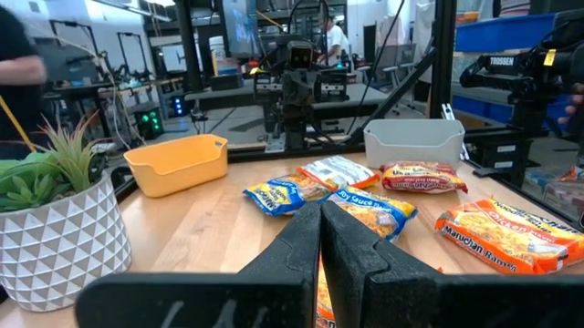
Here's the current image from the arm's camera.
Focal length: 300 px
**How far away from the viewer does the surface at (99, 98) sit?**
~3.896 meters

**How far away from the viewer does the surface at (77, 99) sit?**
~3.718 meters

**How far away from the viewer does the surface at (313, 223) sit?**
~0.085 meters

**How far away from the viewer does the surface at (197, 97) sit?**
~1.102 meters

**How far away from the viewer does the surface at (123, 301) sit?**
~0.035 meters

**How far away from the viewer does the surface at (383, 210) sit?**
~0.381 meters

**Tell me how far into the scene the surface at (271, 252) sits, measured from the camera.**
~0.067 meters

